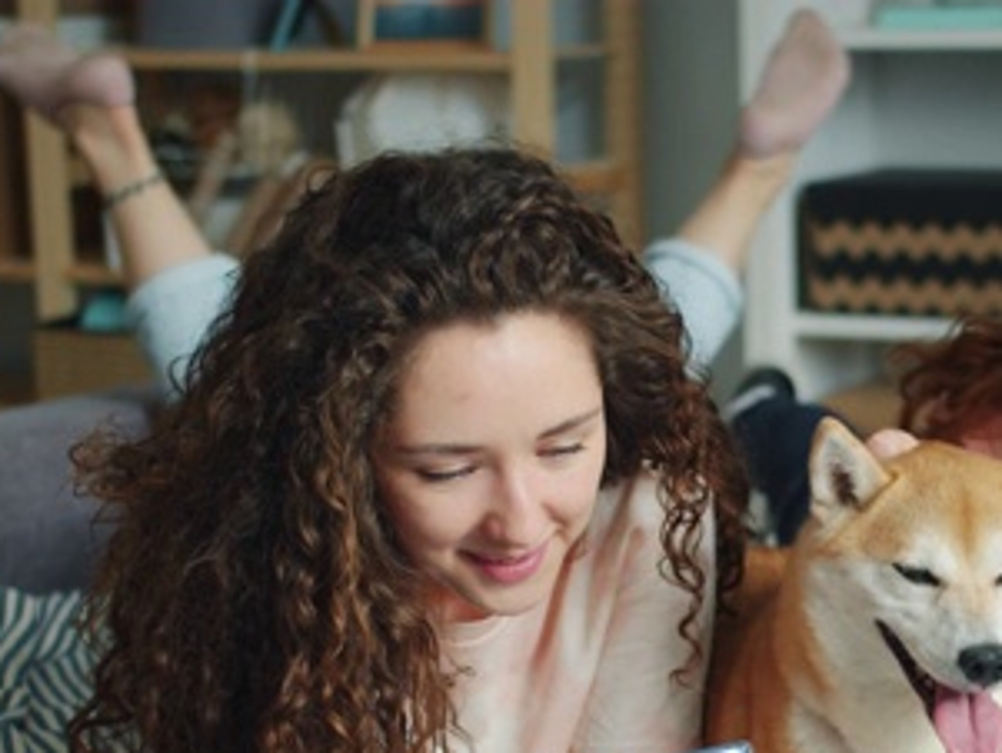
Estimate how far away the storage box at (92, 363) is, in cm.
344.1
